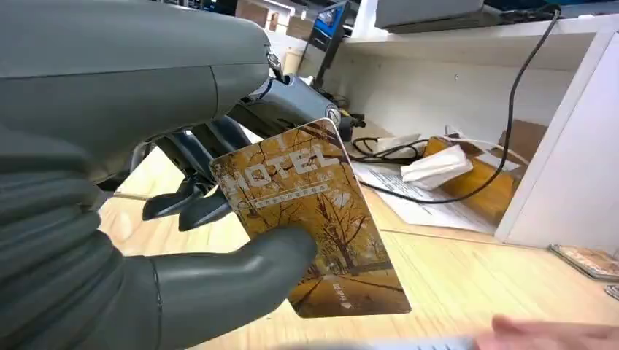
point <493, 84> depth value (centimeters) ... 60.5
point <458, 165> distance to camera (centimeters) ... 44.2
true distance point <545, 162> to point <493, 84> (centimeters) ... 34.0
